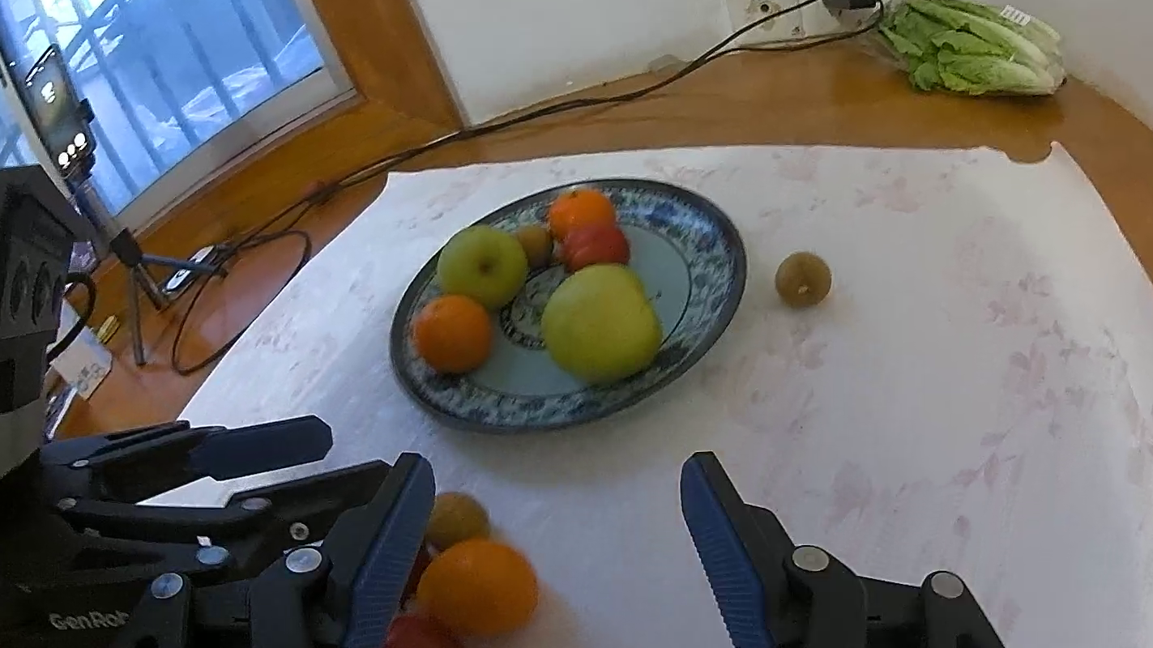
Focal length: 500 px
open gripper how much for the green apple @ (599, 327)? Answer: 0.041 m.
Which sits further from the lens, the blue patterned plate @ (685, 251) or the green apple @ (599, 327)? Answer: The blue patterned plate.
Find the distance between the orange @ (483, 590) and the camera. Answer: 0.129 m.
